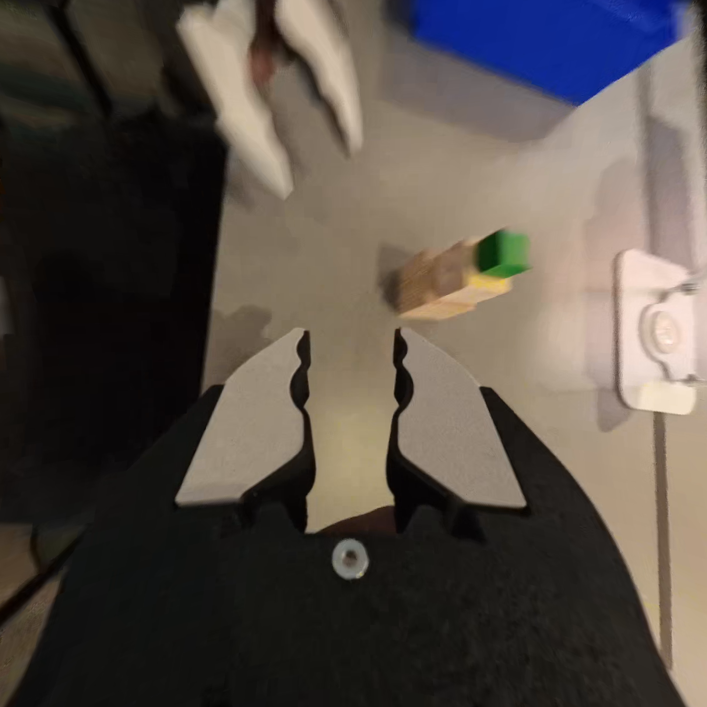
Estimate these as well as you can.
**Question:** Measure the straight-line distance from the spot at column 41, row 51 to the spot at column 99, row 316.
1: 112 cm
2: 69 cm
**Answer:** 1: 112 cm

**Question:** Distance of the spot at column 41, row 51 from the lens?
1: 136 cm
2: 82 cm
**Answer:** 2: 82 cm

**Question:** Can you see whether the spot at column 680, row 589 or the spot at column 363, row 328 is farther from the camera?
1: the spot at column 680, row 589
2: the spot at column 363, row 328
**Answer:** 1: the spot at column 680, row 589

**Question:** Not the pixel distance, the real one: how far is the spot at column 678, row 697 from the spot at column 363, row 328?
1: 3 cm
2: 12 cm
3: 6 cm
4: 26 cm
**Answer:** 4: 26 cm

